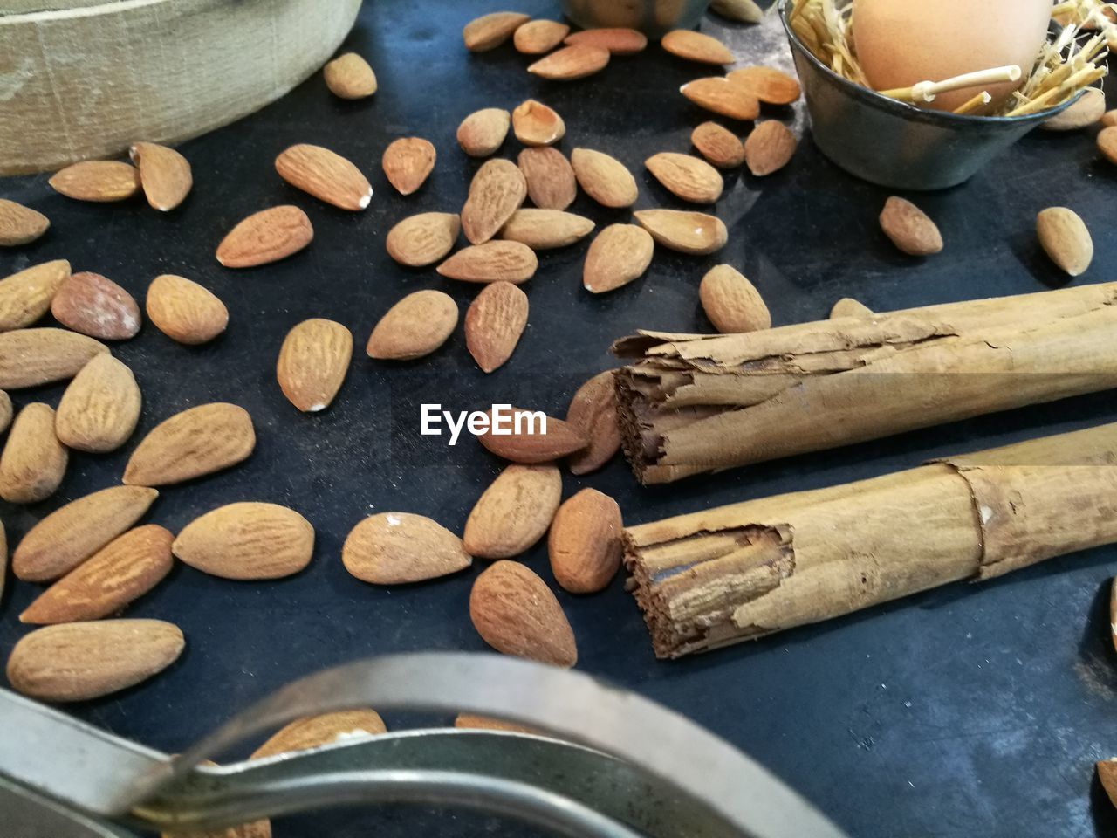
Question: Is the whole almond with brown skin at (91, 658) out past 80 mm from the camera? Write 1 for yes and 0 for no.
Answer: 1

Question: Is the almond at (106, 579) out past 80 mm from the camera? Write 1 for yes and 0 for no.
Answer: 1

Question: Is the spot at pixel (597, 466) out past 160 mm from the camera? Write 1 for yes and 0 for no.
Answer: 1

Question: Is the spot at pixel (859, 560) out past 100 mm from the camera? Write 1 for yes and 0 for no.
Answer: 1

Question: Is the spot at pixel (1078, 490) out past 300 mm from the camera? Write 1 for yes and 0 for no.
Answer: 0

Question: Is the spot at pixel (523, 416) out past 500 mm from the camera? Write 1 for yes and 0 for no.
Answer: 0

